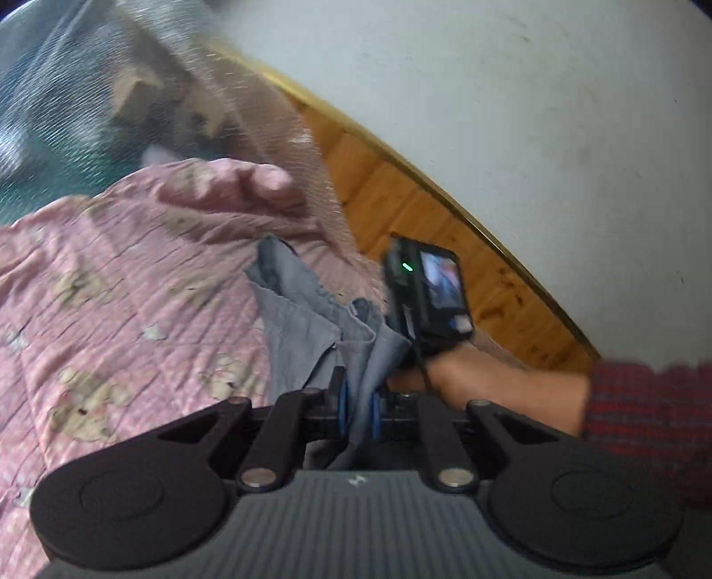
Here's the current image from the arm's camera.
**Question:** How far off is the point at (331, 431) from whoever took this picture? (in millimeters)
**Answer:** 92 mm, roughly.

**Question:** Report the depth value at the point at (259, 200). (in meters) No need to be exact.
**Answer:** Around 0.50 m.

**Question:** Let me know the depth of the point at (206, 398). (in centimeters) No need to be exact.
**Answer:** Close to 27 cm.

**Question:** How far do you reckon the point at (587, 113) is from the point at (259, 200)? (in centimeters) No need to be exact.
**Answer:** 68 cm

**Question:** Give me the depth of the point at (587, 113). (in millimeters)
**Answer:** Maybe 488 mm.

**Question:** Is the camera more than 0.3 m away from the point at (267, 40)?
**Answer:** Yes

